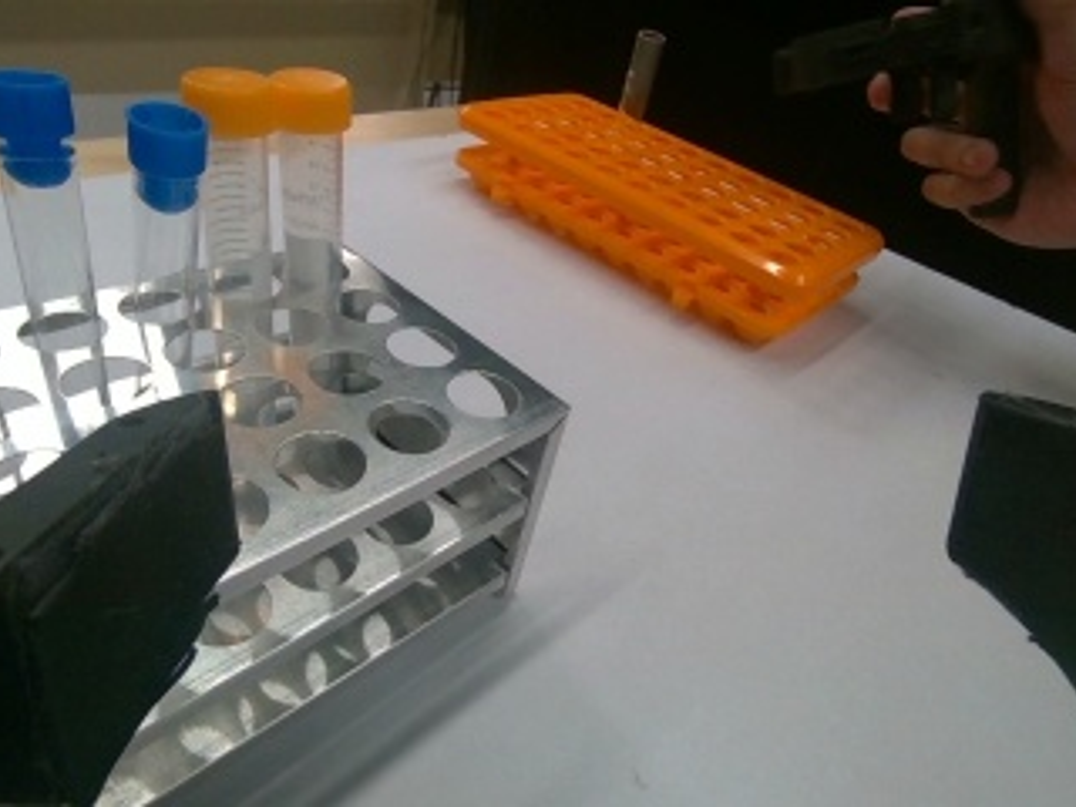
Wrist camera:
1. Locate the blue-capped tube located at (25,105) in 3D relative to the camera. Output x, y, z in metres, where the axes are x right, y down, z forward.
-0.094, -0.058, 0.140
